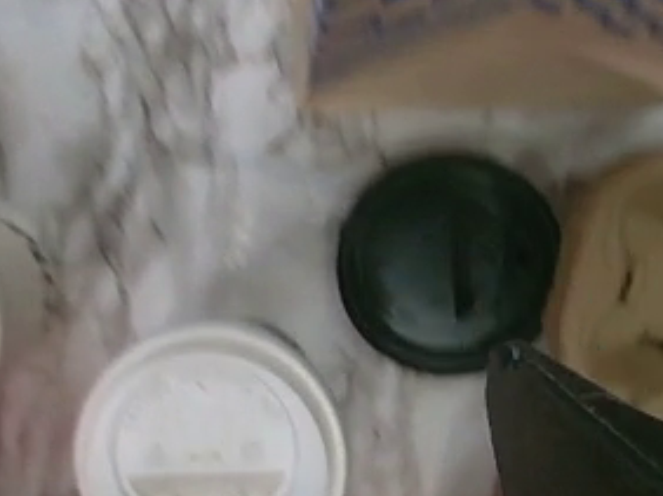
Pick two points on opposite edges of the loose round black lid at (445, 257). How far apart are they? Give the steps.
True span ≈ 9.2 cm
Opposite edges: (417, 369), (471, 154)
Apparent span = sqrt((471 - 417)^2 + (369 - 154)^2) = 222 px
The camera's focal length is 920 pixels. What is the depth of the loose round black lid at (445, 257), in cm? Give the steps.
Distance = focal length * true span / apparent span = 920 * 9.2 / 222 = 38.1 cm
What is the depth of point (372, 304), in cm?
39.1
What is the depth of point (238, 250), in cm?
40.3
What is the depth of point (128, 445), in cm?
29.3
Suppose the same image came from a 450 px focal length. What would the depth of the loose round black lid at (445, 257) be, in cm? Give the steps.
Distance = focal length * true span / apparent span = 450 * 9.2 / 222 = 18.6 cm
